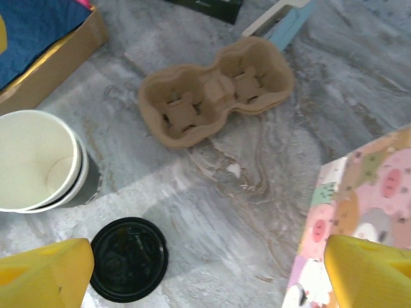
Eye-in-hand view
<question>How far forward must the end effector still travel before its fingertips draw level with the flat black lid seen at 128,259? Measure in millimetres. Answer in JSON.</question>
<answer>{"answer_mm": 147}</answer>
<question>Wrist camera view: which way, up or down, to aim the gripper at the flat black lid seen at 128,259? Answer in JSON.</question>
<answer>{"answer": "down"}</answer>
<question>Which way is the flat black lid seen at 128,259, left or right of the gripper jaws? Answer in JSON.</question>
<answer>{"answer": "left"}</answer>
